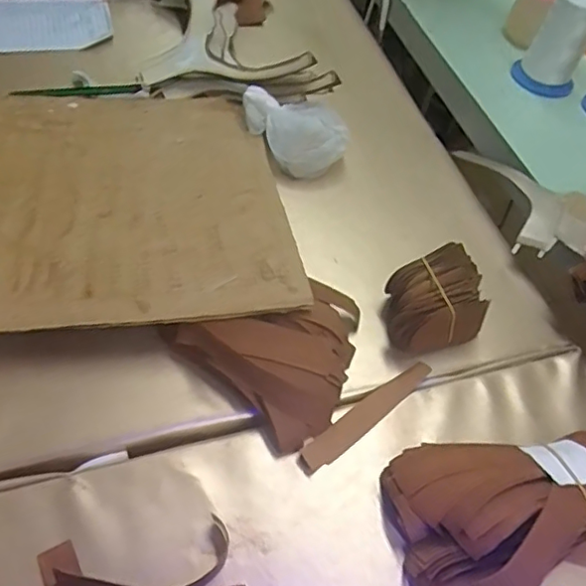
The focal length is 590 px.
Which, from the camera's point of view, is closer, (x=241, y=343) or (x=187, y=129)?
(x=241, y=343)

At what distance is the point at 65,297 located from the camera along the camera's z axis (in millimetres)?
411

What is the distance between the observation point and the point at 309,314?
421mm

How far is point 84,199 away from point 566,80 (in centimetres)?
50.7

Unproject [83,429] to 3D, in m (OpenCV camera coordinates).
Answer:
(-0.137, 0.089, 0.385)

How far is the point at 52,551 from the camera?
334 mm

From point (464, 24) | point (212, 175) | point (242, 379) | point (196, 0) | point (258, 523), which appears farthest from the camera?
point (464, 24)

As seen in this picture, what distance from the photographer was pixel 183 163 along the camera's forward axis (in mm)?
523

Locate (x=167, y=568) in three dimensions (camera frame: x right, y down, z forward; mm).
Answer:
(-72, 157, 336)

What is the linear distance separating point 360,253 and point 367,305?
52mm

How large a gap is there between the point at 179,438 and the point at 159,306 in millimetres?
91

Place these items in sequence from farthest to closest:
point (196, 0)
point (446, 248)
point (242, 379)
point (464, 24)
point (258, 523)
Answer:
point (464, 24)
point (196, 0)
point (446, 248)
point (242, 379)
point (258, 523)

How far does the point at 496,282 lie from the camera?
51.1 centimetres

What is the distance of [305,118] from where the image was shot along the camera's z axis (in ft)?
1.794

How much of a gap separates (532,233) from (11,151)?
0.452 meters

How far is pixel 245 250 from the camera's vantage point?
450mm

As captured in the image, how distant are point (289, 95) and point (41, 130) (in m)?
0.230

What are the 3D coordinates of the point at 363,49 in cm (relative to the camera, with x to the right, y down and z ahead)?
(8.1, -28.3, 68.3)

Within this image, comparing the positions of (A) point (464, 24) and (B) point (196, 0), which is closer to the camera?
(B) point (196, 0)

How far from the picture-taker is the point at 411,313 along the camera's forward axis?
421 millimetres

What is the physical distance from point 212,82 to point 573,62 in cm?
37.5

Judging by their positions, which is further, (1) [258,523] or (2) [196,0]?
(2) [196,0]

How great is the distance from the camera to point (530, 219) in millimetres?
507
